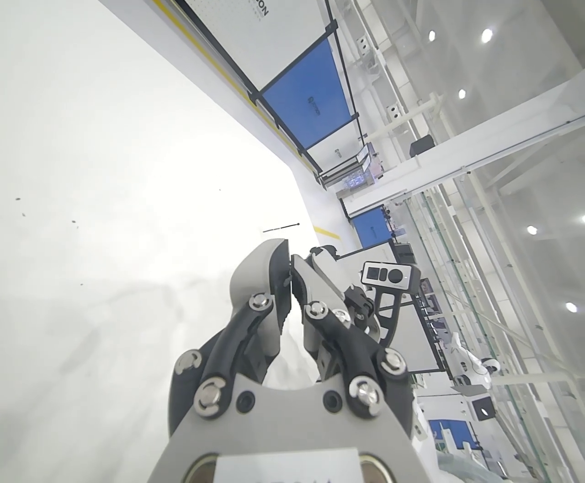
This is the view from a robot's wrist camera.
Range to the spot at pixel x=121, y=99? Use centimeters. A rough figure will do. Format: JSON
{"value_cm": 23}
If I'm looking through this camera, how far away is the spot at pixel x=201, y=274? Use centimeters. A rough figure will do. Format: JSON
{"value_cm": 24}
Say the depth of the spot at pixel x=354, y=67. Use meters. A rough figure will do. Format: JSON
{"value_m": 4.12}
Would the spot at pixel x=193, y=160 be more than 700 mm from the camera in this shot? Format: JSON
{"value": false}
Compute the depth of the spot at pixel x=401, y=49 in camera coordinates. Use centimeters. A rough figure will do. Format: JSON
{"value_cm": 409}
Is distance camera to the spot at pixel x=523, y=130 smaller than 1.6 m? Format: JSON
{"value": false}
